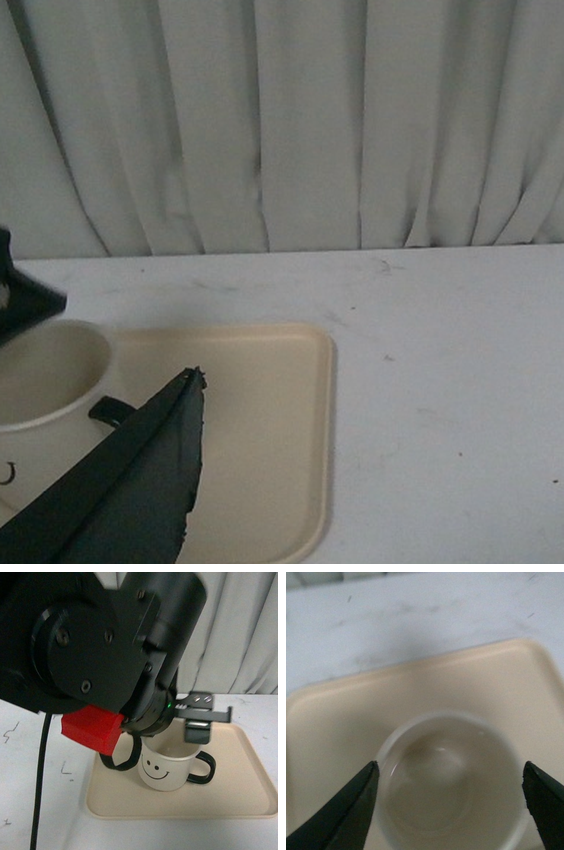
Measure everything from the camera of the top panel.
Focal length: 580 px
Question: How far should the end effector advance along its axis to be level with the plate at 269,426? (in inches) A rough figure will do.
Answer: 9

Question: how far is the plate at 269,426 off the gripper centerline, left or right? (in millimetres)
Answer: left 83

